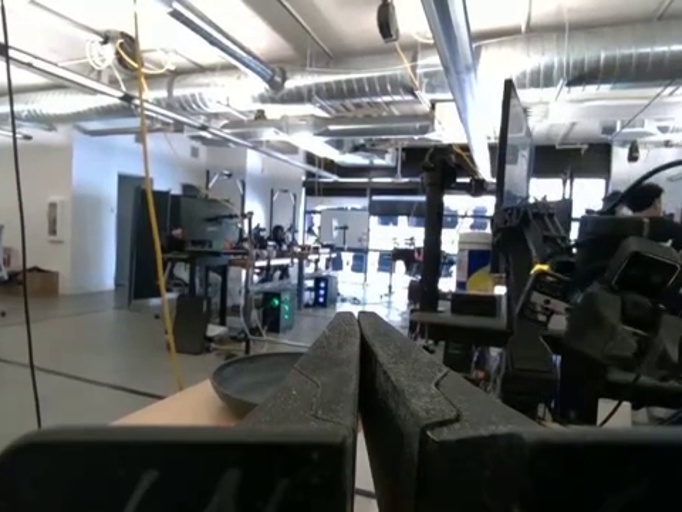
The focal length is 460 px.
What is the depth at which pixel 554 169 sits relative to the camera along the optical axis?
4.91 metres

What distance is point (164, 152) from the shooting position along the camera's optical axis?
17.453ft

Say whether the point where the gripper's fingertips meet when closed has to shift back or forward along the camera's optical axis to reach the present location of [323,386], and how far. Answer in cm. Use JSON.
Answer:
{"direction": "back", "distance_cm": 4.0}

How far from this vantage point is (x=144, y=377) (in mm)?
3067

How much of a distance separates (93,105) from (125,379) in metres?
3.13

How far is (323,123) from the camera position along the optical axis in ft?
16.50

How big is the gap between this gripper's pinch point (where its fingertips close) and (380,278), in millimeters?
4832

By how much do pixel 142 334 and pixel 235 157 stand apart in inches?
93.30

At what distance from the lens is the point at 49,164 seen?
5.29 metres

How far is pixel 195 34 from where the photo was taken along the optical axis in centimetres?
338.3

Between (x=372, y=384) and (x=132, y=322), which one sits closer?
(x=372, y=384)

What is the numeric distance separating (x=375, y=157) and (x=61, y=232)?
3.80 meters

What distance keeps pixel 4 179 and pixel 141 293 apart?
2133mm

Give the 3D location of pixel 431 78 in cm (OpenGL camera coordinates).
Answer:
(74.4, 147.0, -387.8)

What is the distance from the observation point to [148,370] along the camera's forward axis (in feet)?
10.60

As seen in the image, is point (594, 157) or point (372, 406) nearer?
point (372, 406)

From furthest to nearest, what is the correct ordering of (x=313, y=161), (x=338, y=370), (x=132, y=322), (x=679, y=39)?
(x=313, y=161) > (x=132, y=322) > (x=679, y=39) > (x=338, y=370)

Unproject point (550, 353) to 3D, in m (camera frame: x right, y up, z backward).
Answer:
(0.335, -0.156, -0.753)

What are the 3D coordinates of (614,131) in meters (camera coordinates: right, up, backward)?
(2.663, 1.213, -4.625)

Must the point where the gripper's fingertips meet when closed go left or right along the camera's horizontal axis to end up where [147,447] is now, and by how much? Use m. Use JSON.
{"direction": "left", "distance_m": 0.019}

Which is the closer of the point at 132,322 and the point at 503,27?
the point at 503,27

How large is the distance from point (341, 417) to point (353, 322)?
38 mm

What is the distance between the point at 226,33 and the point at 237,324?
2446 mm

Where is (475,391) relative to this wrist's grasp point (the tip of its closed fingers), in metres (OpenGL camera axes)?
(0.016, 0.000, 0.041)

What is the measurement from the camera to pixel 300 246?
505.1 centimetres

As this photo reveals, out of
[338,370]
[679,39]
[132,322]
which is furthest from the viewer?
[132,322]

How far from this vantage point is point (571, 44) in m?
3.44
